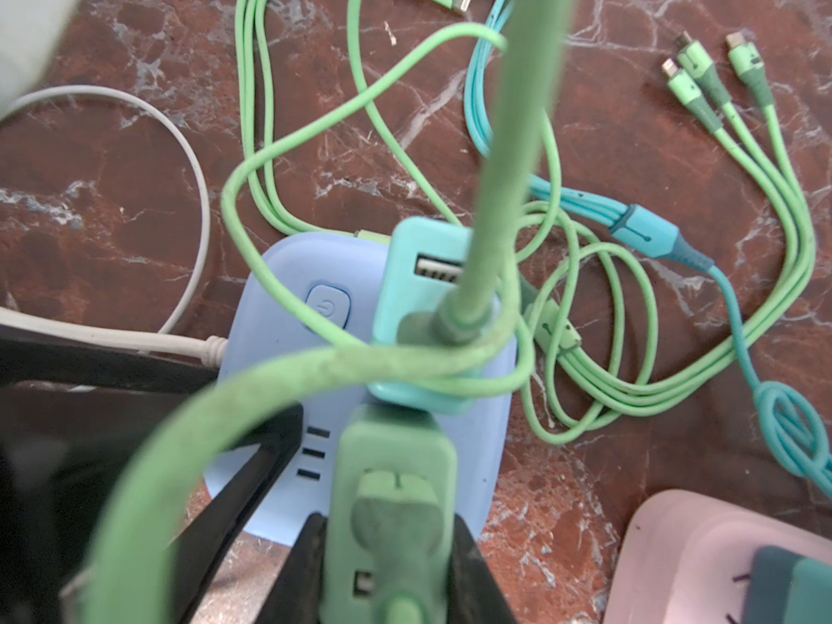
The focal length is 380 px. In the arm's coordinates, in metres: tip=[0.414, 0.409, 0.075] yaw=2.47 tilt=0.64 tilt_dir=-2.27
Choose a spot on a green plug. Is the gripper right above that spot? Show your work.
Green plug: at (391, 499)
Spot straight below the gripper: (374, 531)
Gap right in the image: about 0.003 m
Gap up in the image: about 0.014 m
Image right, in the arm's axes = (cos(yaw), sin(yaw)) = (cos(2.47), sin(2.47)) = (-0.783, 0.622)
Image up, in the arm's axes = (-sin(yaw), cos(yaw)) = (-0.622, -0.783)
Move = gap right * image right + gap up * image up = 0.003 * (-0.783, 0.622) + 0.014 * (-0.622, -0.783) = (-0.011, -0.009) m
Goal = tip + move = (0.414, 0.409) + (-0.011, -0.009) = (0.403, 0.400) m
Distance to move = sqrt((-0.011)^2 + (-0.009)^2) = 0.014 m
Lined up (within 0.02 m)? 0.014 < 0.02, so yes
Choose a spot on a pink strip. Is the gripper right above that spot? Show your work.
Pink strip: at (684, 564)
Spot straight below the gripper: (374, 531)
Gap right in the image: about 0.105 m
Gap up in the image: about -0.023 m
Image right, in the arm's axes = (cos(yaw), sin(yaw)) = (cos(2.47), sin(2.47)) = (-0.783, 0.622)
Image up, in the arm's axes = (-sin(yaw), cos(yaw)) = (-0.622, -0.783)
Move = gap right * image right + gap up * image up = 0.105 * (-0.783, 0.622) + (-0.023) * (-0.622, -0.783) = (-0.068, 0.083) m
Goal = tip + move = (0.414, 0.409) + (-0.068, 0.083) = (0.346, 0.492) m
Distance to move = sqrt((-0.068)^2 + 0.083^2) = 0.107 m
Lined up (within 0.02 m)? 0.107 >= 0.02, so no
